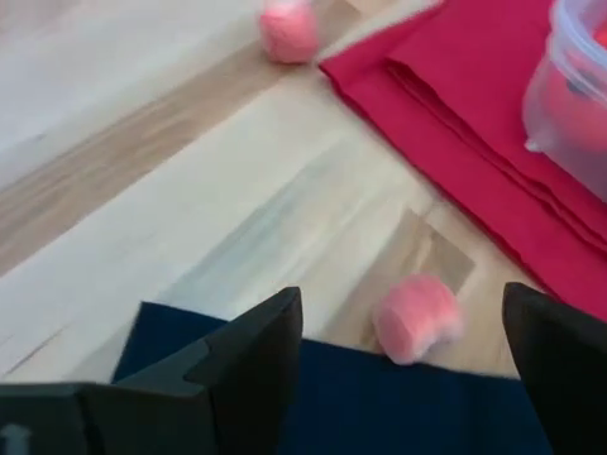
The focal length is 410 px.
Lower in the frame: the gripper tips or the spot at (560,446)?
the spot at (560,446)
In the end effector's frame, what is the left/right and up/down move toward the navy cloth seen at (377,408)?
left 0.5 cm and down 5.7 cm
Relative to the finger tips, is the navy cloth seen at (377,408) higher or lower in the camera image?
lower
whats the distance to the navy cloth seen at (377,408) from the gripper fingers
6.1 cm
